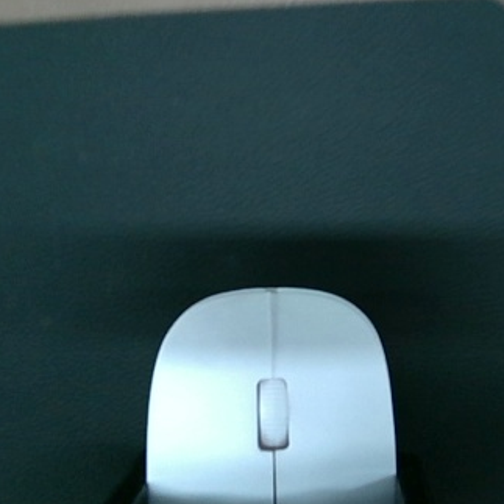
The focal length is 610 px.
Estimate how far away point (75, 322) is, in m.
0.173
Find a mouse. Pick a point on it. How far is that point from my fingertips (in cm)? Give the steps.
Where the fingertips would meet: at (277, 482), depth ~ 16.4 cm
Mouse: at (270, 453), depth ~ 13.8 cm
Forward = object depth - fingertip depth = 13.8 - 16.4 = -2.6 cm
Right of the fingertips ~ 0.0 cm
Down from the fingertips ~ -1.7 cm
Straight-line distance = sqrt(forward**2 + right**2 + down**2) = sqrt((-2.6)**2 + 0.0**2 + (-1.7)**2) = 3.1 cm
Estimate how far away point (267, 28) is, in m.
0.162
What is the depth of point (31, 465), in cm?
17.9
